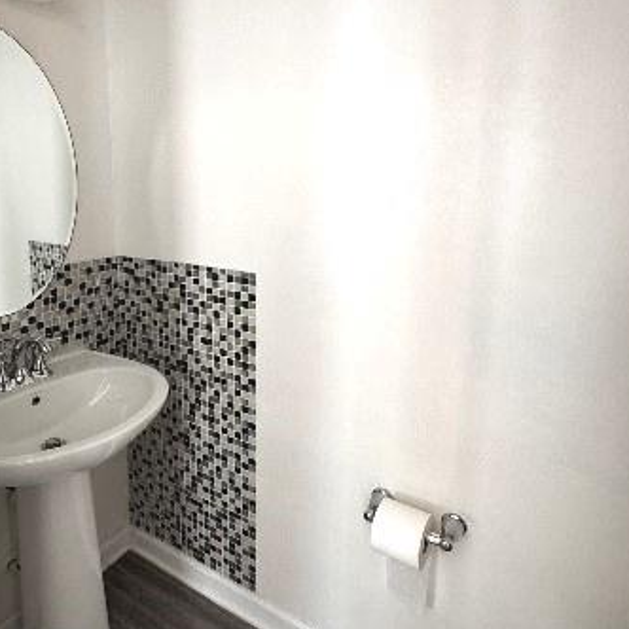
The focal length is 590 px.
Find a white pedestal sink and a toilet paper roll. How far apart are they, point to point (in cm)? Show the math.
White pedestal sink: at (53, 497), depth ≈ 120.9 cm
Toilet paper roll: at (400, 531), depth ≈ 112.1 cm
Gap in the image plane ≈ 68.6 cm
Depth gap = 120.9 - 112.1 = 8.8 cm
Total distance = √(gap in the image plane² + depth gap²) = √(68.6² + 8.8²) = 69.2 cm
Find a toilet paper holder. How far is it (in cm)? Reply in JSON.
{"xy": [431, 539], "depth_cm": 112.7}
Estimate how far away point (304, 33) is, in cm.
117.4
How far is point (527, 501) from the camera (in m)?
1.059
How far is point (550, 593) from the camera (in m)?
1.057
